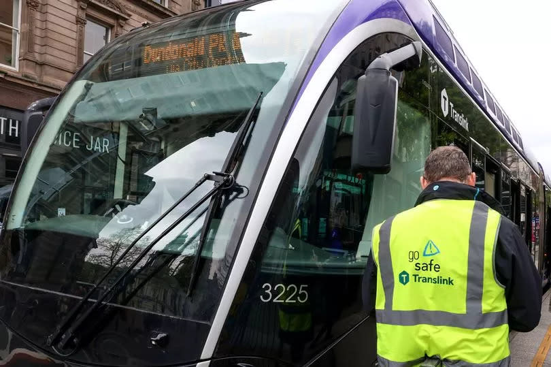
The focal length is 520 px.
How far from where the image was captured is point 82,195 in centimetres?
283

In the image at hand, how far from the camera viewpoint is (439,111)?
12.8 ft

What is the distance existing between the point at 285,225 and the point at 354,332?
79 cm

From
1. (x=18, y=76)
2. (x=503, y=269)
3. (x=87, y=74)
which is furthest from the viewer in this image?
(x=18, y=76)

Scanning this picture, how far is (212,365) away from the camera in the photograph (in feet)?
6.64

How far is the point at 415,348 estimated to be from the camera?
2070 millimetres

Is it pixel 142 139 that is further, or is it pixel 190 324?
pixel 142 139

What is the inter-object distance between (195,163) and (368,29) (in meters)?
1.25

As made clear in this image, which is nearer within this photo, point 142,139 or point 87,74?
point 142,139

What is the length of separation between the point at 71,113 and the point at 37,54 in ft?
48.6

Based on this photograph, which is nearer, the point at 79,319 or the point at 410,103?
the point at 79,319

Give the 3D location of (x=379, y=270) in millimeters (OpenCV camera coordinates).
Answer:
(453, 378, 2240)

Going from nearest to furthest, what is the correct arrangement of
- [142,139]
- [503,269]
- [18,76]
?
[503,269]
[142,139]
[18,76]

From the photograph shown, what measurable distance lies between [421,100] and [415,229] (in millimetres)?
1653

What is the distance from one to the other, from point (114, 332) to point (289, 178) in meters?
1.01

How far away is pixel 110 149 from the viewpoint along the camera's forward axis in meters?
2.87

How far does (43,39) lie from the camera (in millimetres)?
16328

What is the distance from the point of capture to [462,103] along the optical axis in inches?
183

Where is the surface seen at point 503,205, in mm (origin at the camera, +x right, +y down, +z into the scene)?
(2795, 275, 6320)

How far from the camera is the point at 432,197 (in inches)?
87.8

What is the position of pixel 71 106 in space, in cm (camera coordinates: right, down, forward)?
(-128, -48, 323)

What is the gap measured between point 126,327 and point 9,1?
16840 millimetres

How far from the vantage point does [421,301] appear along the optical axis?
2094mm
